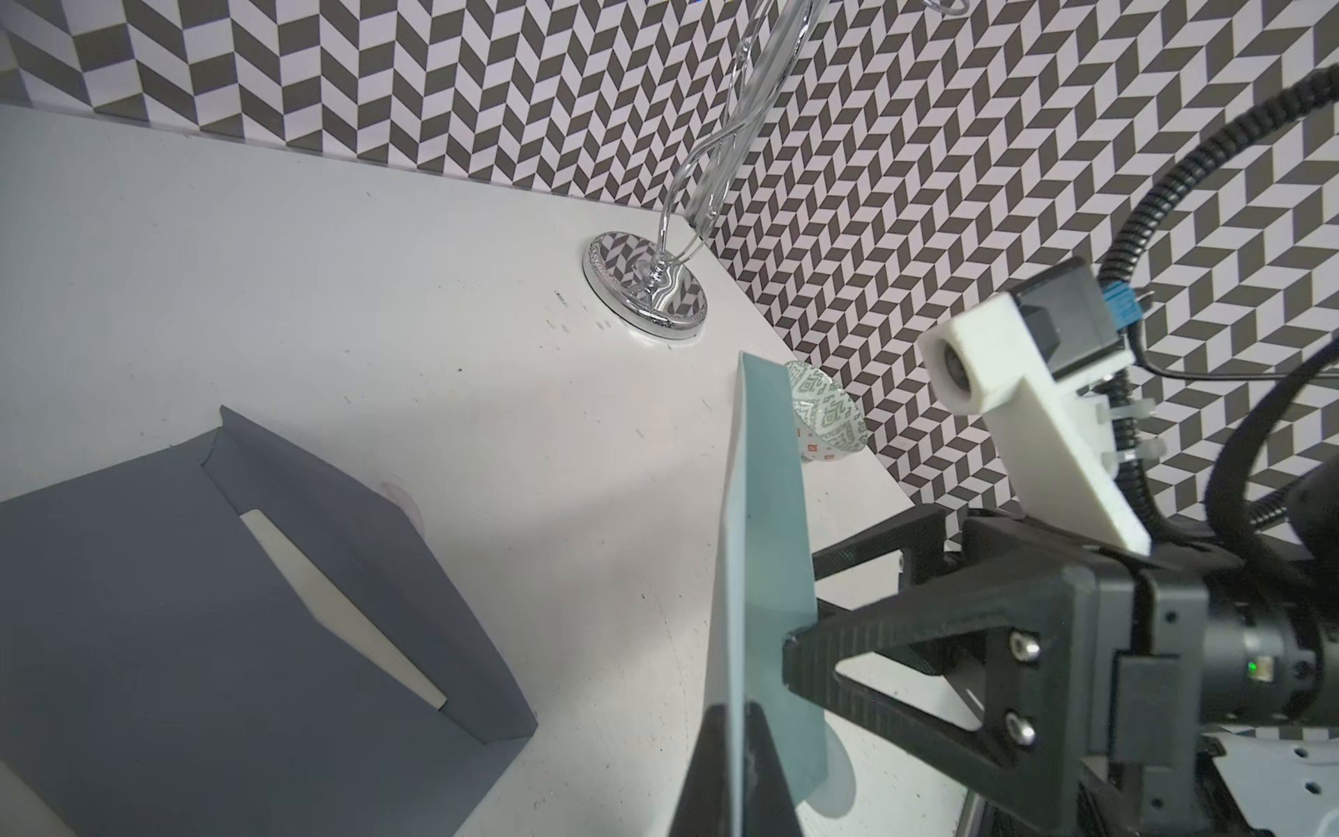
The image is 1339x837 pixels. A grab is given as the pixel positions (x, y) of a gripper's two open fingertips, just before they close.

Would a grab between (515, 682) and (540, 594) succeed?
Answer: No

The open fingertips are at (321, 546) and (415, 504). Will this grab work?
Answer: Yes

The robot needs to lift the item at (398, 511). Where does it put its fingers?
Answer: [[331, 555], [418, 506]]

